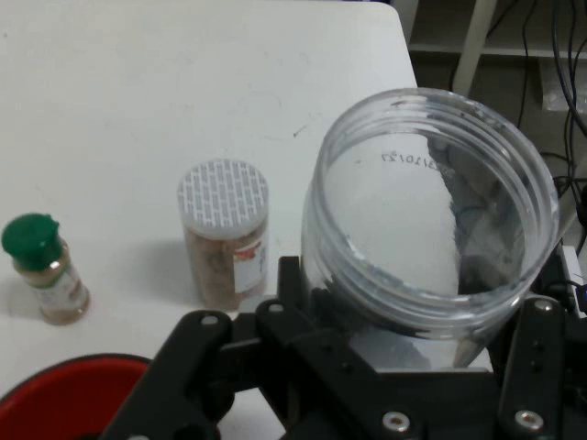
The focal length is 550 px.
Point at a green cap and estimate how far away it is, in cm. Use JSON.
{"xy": [41, 266], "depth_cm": 38.9}
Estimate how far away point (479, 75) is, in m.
1.539
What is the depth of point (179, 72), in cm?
65.3
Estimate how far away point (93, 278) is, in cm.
47.7
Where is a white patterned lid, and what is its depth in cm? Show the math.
Position in the image: (225, 230)
Endpoints: (178, 199), (267, 199)
Size in the image = 267 − 178 = 89 px
Actual size ≈ 6.1 cm
Depth = focal length × actual size / size in the image = 550 × 6.1 / 89 = 37.7 cm
